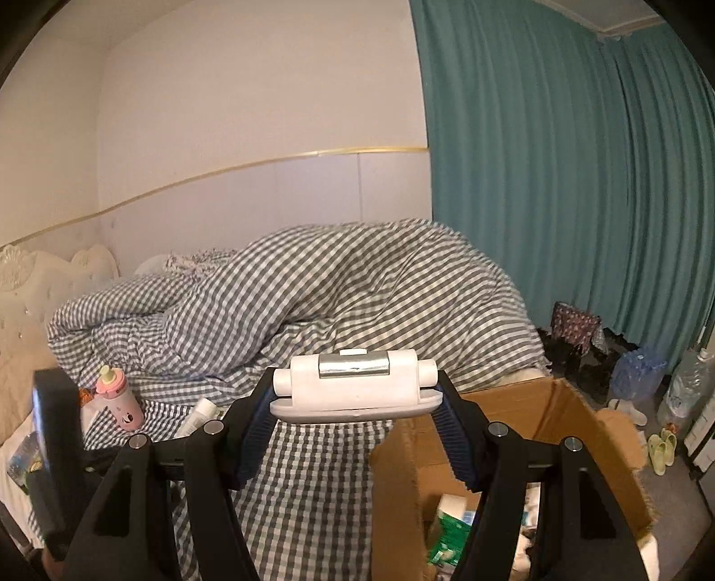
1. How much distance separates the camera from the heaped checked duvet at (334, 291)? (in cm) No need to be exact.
50
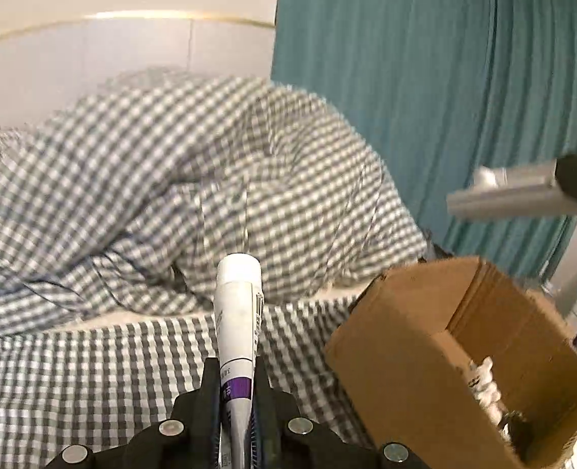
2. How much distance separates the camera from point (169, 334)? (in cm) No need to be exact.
38
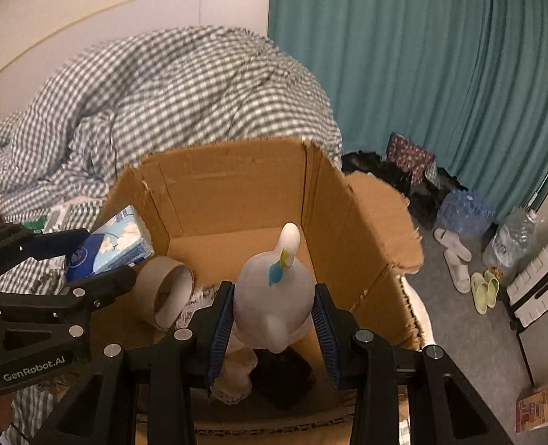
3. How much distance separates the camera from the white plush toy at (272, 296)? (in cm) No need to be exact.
10
